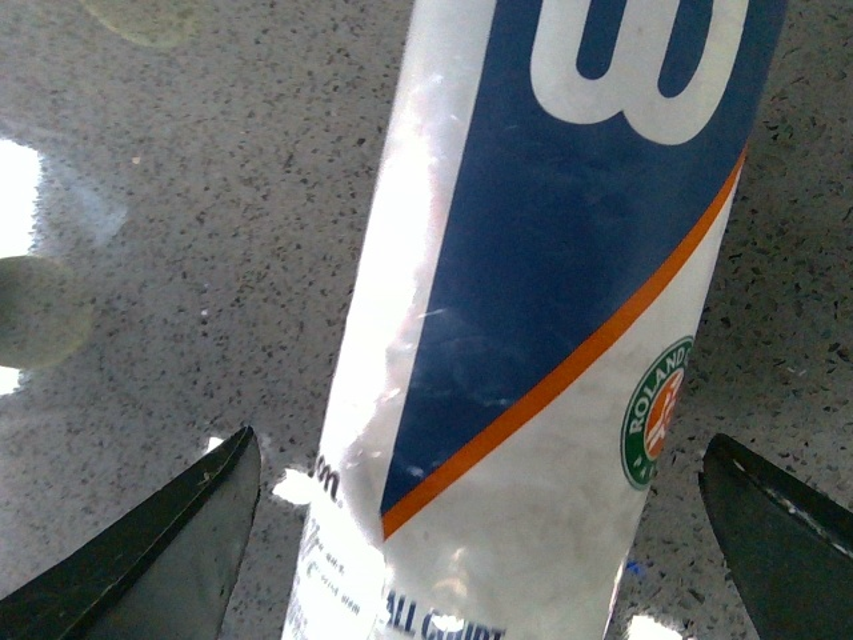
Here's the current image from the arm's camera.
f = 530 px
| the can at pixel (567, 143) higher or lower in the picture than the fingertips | higher |
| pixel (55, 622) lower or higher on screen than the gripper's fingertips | lower |
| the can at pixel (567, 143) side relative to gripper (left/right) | right |
